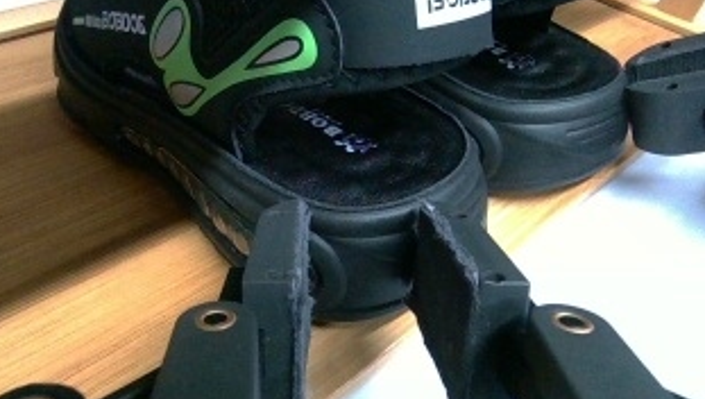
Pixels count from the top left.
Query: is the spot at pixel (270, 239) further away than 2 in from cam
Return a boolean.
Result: True
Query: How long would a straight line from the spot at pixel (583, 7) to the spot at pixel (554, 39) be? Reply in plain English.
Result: About 5.2 in, straight-line.
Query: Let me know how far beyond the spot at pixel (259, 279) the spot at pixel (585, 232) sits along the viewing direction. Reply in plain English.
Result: The spot at pixel (585, 232) is farther by 3.9 in.
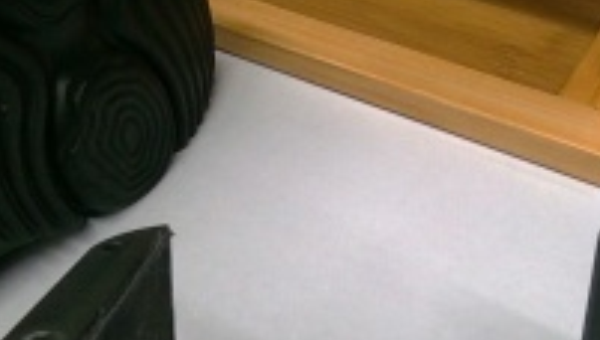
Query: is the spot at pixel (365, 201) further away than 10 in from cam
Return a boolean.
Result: False
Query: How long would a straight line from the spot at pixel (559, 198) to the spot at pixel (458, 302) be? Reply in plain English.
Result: About 1.8 in, straight-line.
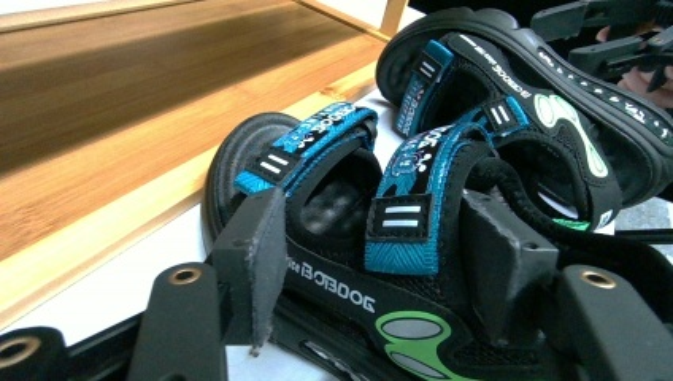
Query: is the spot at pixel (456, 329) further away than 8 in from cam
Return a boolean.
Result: False
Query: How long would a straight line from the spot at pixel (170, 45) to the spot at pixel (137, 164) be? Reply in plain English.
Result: About 5.5 in, straight-line.
